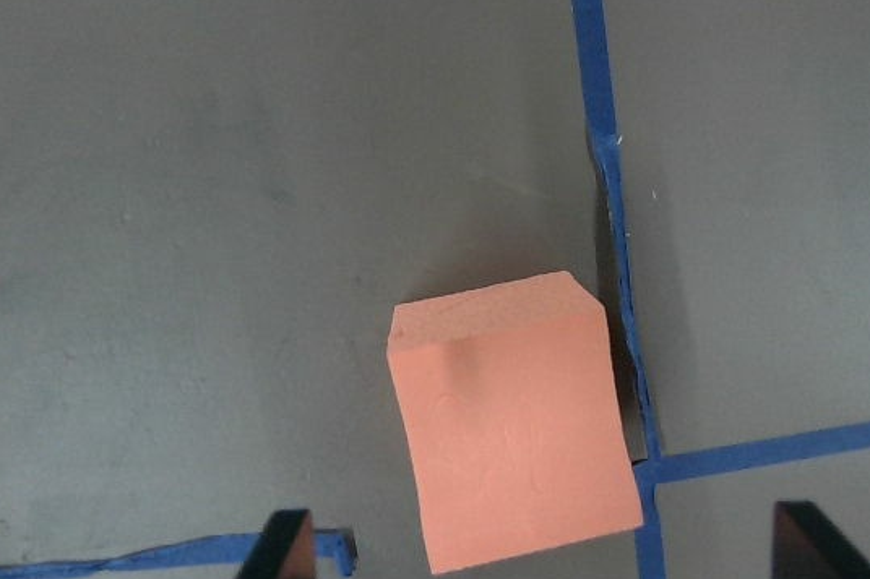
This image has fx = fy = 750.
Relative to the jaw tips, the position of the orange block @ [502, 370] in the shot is higher.
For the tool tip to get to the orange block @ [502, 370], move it 1 cm left, 2 cm up and 4 cm forward.
